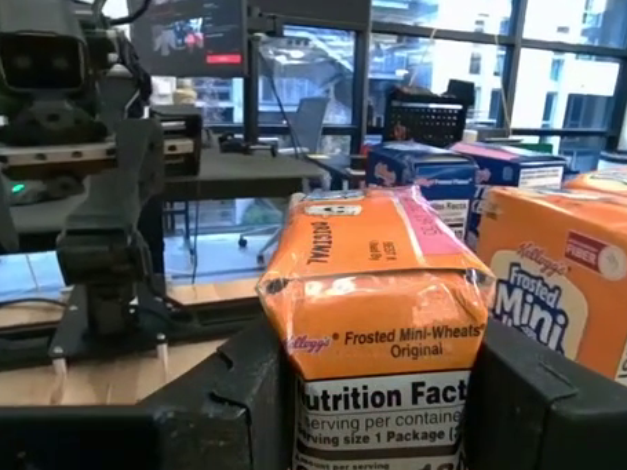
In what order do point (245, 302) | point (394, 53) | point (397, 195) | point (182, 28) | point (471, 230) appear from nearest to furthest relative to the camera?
point (397, 195) → point (471, 230) → point (245, 302) → point (182, 28) → point (394, 53)

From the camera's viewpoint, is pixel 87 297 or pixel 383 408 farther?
pixel 87 297

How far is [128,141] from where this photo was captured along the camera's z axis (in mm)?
284

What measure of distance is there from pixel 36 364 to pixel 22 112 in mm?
348

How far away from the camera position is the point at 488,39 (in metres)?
3.83

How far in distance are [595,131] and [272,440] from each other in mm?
5358

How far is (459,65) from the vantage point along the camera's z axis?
3.80 metres

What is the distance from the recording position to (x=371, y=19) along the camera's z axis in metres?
3.56

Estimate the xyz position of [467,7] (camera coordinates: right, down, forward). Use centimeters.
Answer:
(132.5, -194.7, 374.4)

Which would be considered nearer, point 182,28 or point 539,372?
point 539,372

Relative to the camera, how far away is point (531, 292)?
15.3 centimetres

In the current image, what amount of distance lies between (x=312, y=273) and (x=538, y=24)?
478.4 centimetres

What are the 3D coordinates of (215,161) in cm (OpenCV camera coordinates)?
(-22.8, -17.2, 106.1)

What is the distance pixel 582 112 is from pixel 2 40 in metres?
5.10

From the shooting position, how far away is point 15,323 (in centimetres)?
59.4

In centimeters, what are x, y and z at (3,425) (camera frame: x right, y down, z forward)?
(-2.5, 1.5, 3.6)

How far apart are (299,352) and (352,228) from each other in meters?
0.03

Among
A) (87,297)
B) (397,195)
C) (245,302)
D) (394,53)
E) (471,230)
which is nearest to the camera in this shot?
(397,195)

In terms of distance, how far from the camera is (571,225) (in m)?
0.14

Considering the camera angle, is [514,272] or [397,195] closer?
[397,195]

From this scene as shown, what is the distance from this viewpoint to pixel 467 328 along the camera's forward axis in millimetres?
75

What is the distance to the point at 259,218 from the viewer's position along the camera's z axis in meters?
3.78

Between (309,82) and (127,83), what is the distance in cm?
321.0
